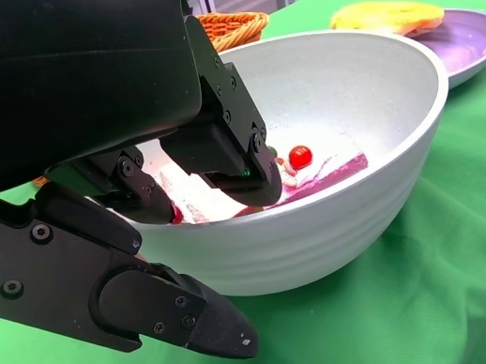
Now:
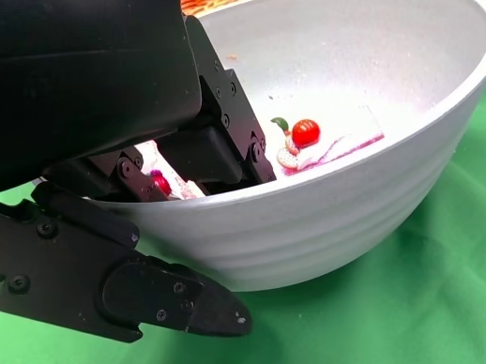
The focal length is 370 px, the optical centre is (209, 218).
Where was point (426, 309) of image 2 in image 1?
[413, 294]
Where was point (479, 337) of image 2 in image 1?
[457, 311]
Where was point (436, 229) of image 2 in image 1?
[412, 229]
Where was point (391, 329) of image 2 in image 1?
[388, 313]
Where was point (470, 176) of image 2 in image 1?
[433, 184]
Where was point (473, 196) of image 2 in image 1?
[437, 200]
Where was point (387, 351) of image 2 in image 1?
[386, 331]
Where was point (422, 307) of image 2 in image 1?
[410, 293]
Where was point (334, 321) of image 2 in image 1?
[340, 312]
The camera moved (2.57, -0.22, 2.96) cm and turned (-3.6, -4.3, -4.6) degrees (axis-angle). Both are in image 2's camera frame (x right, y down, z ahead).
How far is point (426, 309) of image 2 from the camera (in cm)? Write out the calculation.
Same point in image 1: (413, 294)
Lens distortion: small
Without the rotation = (413, 294) rotated by (3.6, 4.3, 4.6) degrees = (442, 291)
Parallax in y = 291 - 309 = -18 px
Pixels from centre = 291 - 218 = 73 px
Depth = (focal length * move down - pixels from centre * move ahead) / parallax = (370 * (-0.22) - 73 * 2.96) / (-18) = (-81.4 - 216.08) / (-18) = -297.48 / (-18) = 16.5 cm
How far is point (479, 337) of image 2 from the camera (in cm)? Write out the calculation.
Same point in image 1: (457, 311)
Lens distortion: too large to triangulate
Depth by eye ~ 14.8 cm
